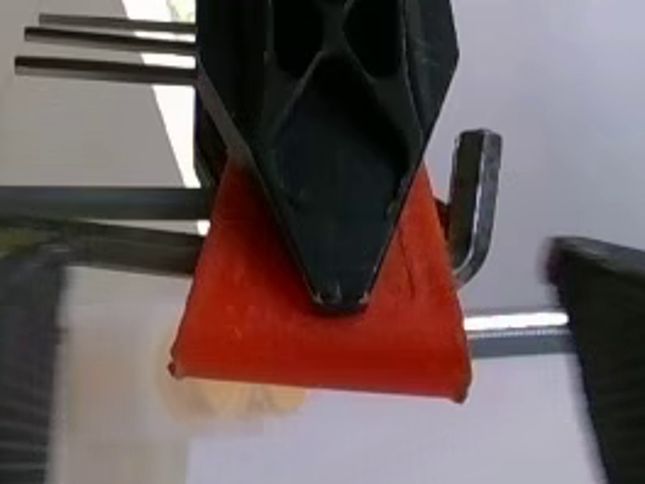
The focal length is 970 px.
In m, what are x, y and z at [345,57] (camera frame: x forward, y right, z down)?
(0.099, 0.002, -0.019)

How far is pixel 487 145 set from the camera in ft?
0.419

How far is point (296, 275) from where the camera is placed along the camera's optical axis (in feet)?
0.326

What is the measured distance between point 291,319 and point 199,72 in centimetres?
2.9

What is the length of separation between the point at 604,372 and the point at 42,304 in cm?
5.4

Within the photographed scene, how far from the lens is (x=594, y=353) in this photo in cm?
10.1

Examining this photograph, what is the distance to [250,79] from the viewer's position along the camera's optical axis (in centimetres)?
9.9

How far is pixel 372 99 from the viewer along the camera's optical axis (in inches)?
3.91

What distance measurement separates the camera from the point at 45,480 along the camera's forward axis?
8.6 cm

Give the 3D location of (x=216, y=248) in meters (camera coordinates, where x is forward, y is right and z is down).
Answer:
(0.101, -0.011, 0.001)

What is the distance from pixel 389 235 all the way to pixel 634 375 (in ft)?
0.085

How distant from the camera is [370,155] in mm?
100

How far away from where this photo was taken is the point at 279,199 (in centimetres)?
9.8

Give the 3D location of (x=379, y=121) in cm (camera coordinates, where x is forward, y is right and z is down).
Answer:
(10.3, 0.6, -1.3)

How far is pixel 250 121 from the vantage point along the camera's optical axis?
98mm
